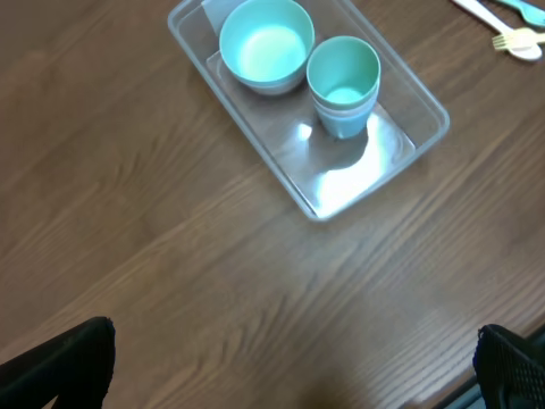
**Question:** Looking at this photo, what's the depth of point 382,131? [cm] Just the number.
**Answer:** 48.2

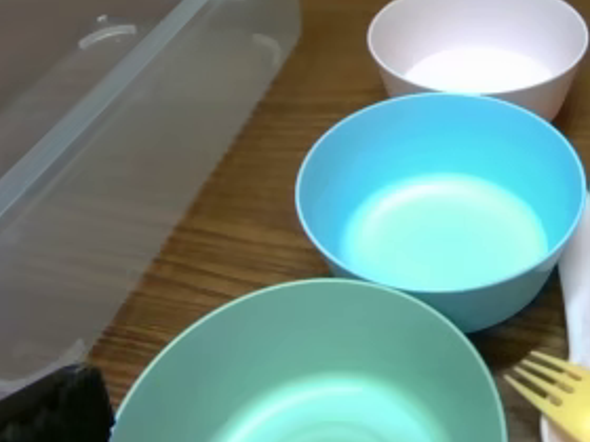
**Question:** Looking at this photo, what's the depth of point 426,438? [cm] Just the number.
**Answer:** 24.4

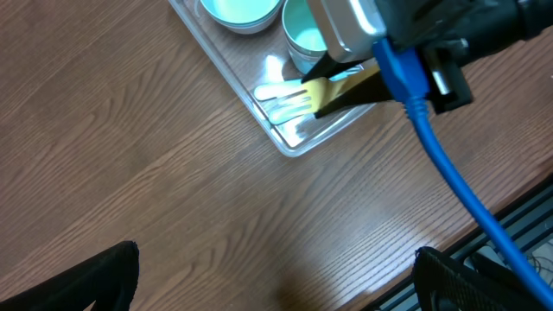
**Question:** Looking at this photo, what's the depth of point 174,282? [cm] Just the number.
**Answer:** 43.3

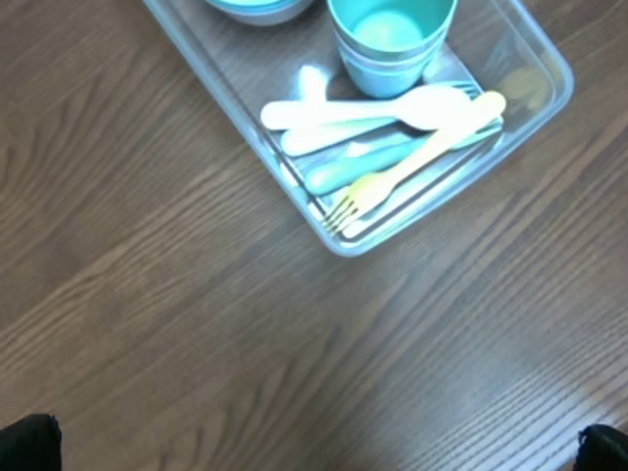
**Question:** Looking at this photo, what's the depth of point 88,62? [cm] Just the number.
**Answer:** 44.5

